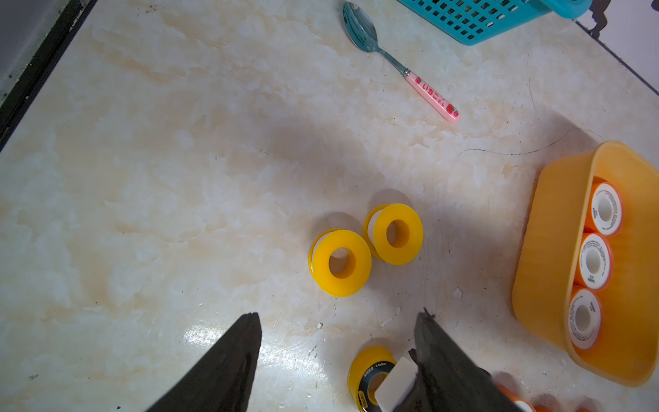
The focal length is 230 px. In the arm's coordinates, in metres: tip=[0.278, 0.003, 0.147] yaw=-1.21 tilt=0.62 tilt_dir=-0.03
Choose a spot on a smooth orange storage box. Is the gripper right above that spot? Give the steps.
Smooth orange storage box: pixel (547, 294)
Spot straight below the gripper: (295, 269)
Error right in the picture ≈ 0.264 m
Error up in the picture ≈ -0.030 m
Picture right, in the arm's axes = (cos(yaw), sin(yaw)) = (cos(-1.21), sin(-1.21)) = (0.353, -0.936)
Picture up, in the arm's axes = (-sin(yaw), cos(yaw)) = (0.936, 0.353)
Move = error right × picture right + error up × picture up = 0.264 × (0.353, -0.936) + (-0.030) × (0.936, 0.353) = (0.065, -0.258) m
Target = tip + move = (0.278, 0.003) + (0.065, -0.258) = (0.343, -0.255) m
Distance to move = √(0.065² + (-0.258)²) = 0.266 m
Lined up (within 0.02 m)? 0.266 ≥ 0.02, so no
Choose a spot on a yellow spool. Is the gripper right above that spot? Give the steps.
Yellow spool: pixel (342, 284)
Spot straight below the gripper: (295, 269)
Error right in the picture ≈ 0.039 m
Error up in the picture ≈ -0.010 m
Picture right, in the arm's axes = (cos(yaw), sin(yaw)) = (cos(-1.21), sin(-1.21)) = (0.353, -0.936)
Picture up, in the arm's axes = (-sin(yaw), cos(yaw)) = (0.936, 0.353)
Move = error right × picture right + error up × picture up = 0.039 × (0.353, -0.936) + (-0.010) × (0.936, 0.353) = (0.004, -0.040) m
Target = tip + move = (0.278, 0.003) + (0.004, -0.040) = (0.282, -0.037) m
Distance to move = √(0.004² + (-0.040)²) = 0.040 m
Lined up (within 0.02 m)? 0.040 ≥ 0.02, so no
